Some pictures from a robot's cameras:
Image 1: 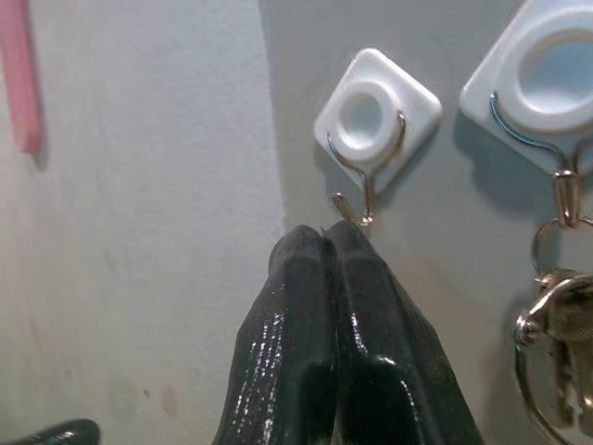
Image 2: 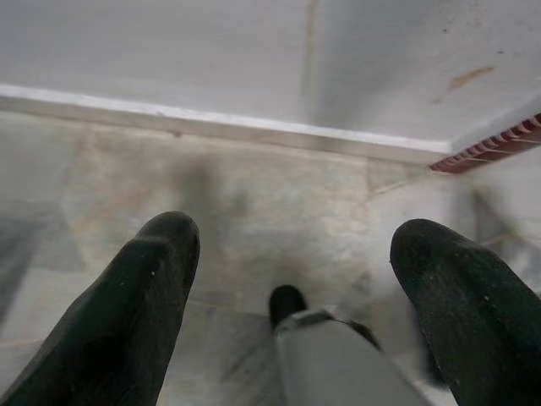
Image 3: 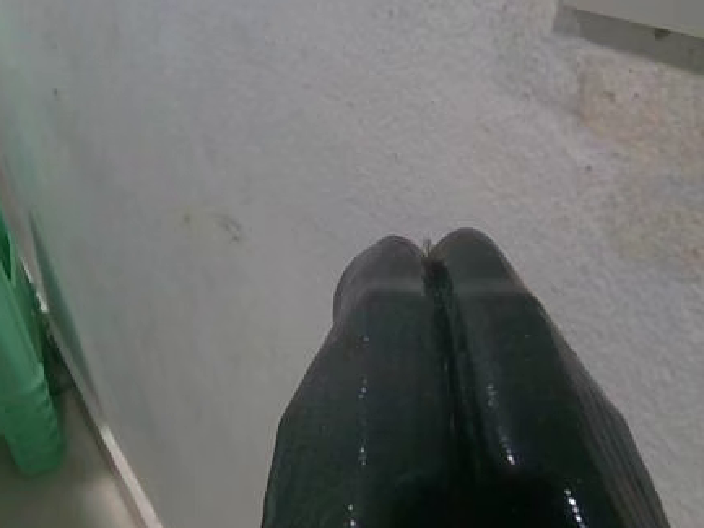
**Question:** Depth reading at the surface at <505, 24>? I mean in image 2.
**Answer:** 0.291 metres

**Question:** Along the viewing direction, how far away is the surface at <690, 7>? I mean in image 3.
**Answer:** 0.129 metres

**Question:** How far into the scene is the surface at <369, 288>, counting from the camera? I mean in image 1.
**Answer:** 0.067 metres

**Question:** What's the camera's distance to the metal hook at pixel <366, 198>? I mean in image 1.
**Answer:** 0.139 metres

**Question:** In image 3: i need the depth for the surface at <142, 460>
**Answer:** 0.888 metres

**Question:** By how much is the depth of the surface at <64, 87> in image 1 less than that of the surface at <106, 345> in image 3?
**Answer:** 0.500 metres

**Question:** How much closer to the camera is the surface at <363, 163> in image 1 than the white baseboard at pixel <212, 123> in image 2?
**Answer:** 0.464 metres

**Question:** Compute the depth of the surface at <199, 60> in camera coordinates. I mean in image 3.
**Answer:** 0.343 metres

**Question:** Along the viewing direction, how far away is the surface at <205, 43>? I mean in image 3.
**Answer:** 0.330 metres

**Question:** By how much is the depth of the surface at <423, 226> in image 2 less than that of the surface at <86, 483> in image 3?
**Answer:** 0.981 metres

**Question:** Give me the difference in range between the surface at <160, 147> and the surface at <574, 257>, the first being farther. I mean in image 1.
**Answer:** 0.159 metres

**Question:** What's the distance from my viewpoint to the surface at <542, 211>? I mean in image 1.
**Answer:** 0.100 metres

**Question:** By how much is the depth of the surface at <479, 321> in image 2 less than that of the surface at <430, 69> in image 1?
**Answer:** 0.055 metres

